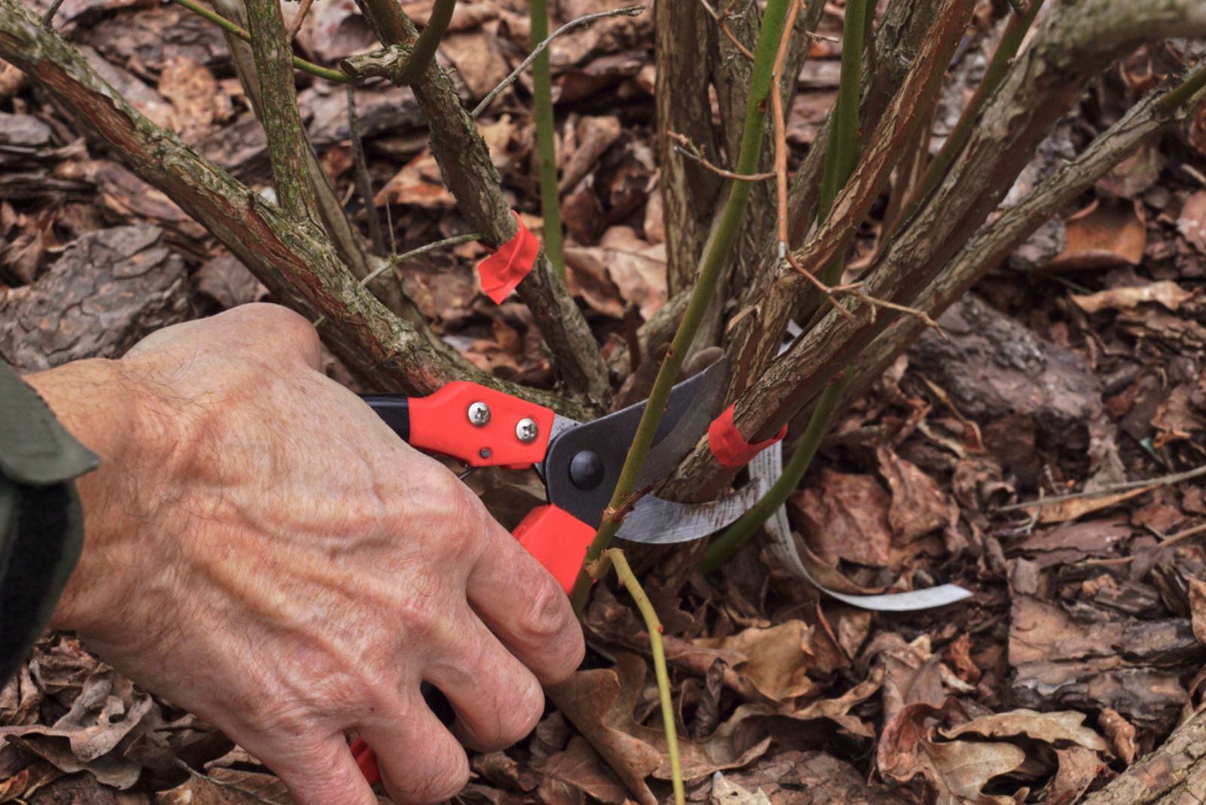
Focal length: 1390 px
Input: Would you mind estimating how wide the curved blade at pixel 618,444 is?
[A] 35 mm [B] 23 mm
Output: [B] 23 mm
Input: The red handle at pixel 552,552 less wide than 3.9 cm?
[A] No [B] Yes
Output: [B] Yes
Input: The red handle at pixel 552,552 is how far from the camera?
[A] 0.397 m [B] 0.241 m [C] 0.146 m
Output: [A] 0.397 m
